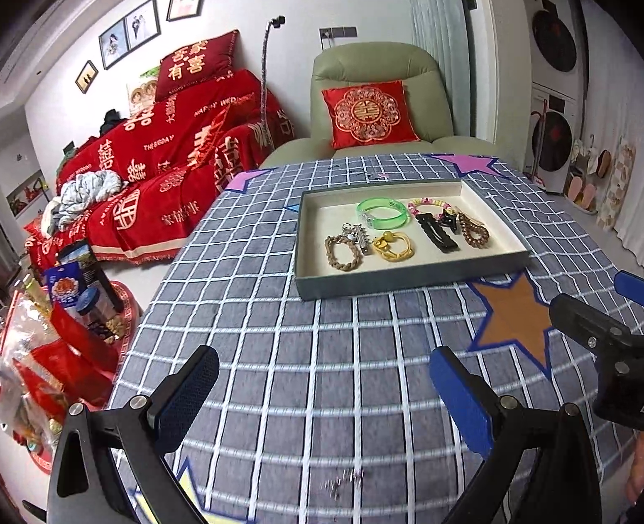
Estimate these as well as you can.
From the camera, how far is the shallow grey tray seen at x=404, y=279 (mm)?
261
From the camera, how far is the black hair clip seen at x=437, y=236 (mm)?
322
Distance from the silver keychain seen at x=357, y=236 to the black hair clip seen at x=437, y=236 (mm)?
111
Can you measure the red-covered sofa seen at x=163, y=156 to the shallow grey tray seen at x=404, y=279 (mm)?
1883
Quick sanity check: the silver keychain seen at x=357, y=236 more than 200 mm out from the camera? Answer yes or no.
yes
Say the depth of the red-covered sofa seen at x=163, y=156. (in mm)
1469
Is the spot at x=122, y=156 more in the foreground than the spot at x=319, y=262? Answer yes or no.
no
